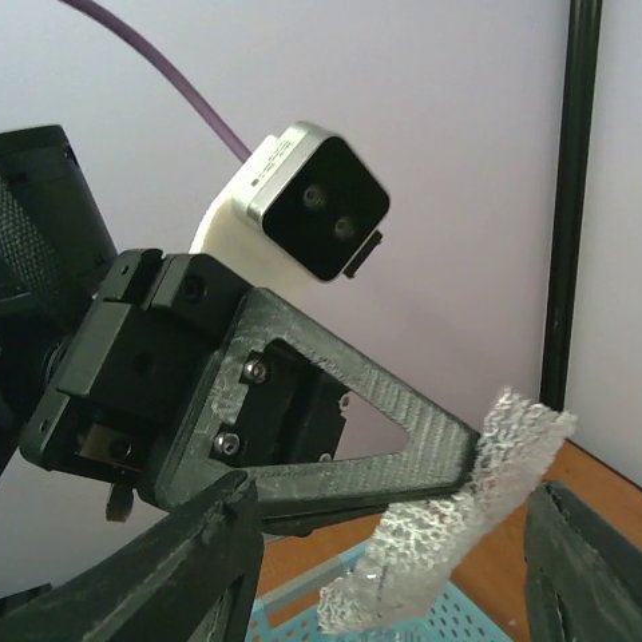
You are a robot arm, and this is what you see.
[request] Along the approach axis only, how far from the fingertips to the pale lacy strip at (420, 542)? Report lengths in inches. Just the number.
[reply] 0.5
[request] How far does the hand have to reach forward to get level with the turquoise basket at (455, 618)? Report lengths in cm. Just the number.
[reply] 22.2
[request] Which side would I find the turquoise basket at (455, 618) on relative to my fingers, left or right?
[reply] right
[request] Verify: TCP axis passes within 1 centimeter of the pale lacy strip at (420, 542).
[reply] No.
